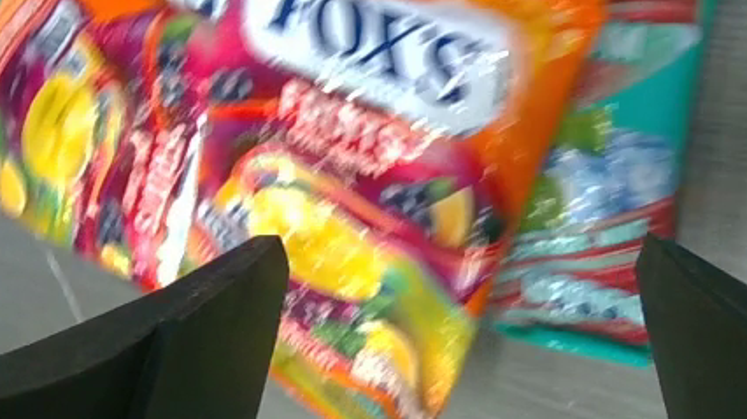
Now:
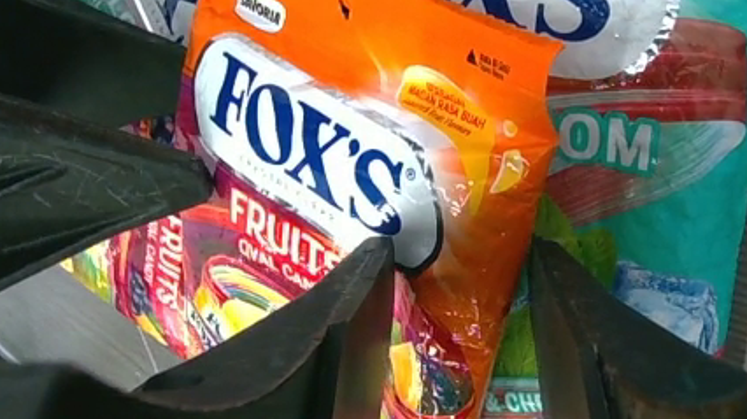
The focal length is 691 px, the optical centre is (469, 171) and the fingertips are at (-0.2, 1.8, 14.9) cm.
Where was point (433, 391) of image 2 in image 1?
[480, 230]
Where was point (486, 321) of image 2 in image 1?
[527, 169]
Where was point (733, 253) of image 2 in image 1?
[684, 123]
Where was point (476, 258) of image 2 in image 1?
[528, 113]
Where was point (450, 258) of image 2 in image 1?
[508, 113]
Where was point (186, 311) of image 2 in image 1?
[197, 215]
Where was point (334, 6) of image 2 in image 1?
out of view
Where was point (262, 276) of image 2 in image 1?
[307, 159]
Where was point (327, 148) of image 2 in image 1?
[399, 39]
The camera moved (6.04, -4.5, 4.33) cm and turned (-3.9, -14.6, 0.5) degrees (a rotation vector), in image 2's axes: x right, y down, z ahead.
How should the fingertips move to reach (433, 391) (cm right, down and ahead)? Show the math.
Same point in image 1: (480, 230)
Lens distortion: small
Without the rotation = (480, 230) rotated by (3.9, 14.6, -0.5) degrees = (661, 183)
Shift in x = 661 - 433 = 228 px
Pixels from centre = 661 - 469 = 192 px
Depth = (focal length × move right - pixels from centre × move ahead) / shift = (691 × 6.04 - 192 × 4.33) / 228 = (4173.64 - 831.36) / 228 = 3342.28 / 228 = 14.7 cm
Right of the camera = (x - centre x) × depth / focal length = (433 - 469) × 14.7 / 691 = -0.8 cm
Down from the camera = (y - centre y) × depth / focal length = (391 - 171) × 14.7 / 691 = 4.7 cm
Offset = (right, down, depth) - fingertips = (-0.8, 4.7, 14.7) - (-0.2, 1.8, 14.9) = (-0.6, 2.9, -0.2) cm
Between the fingers? maybe
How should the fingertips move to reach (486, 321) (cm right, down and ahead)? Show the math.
Same point in image 1: (527, 169)
Lens distortion: small
Without the rotation = (527, 169) rotated by (3.9, 14.6, -0.5) degrees = (713, 119)
Shift in x = 713 - 486 = 227 px
Pixels from centre = 713 - 469 = 244 px
Depth = (focal length × move right - pixels from centre × move ahead) / shift = (691 × 6.04 - 244 × 4.33) / 227 = (4173.64 - 1056.52) / 227 = 3117.12 / 227 = 13.7 cm
Right of the camera = (x - centre x) × depth / focal length = (486 - 469) × 13.7 / 691 = 0.3 cm
Down from the camera = (y - centre y) × depth / focal length = (321 - 171) × 13.7 / 691 = 3.0 cm
Offset = (right, down, depth) - fingertips = (0.3, 3.0, 13.7) - (-0.2, 1.8, 14.9) = (0.5, 1.2, -1.2) cm
Between the fingers? yes
